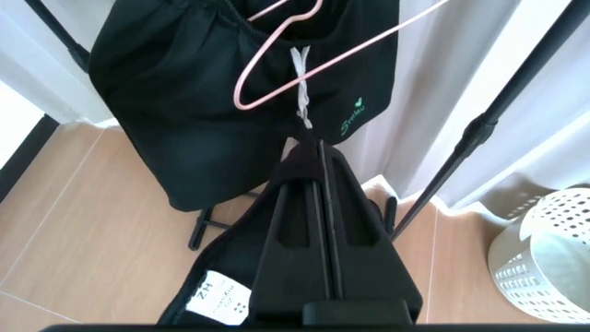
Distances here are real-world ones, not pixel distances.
Between pixel x=466, y=305 and pixel x=337, y=37, the distance is 113 centimetres.
Pixel x=31, y=89 has a depth from the camera of 128 centimetres.
The depth of pixel x=254, y=15 is 37 centimetres.
The scene depth at pixel x=466, y=305 is 109 centimetres.
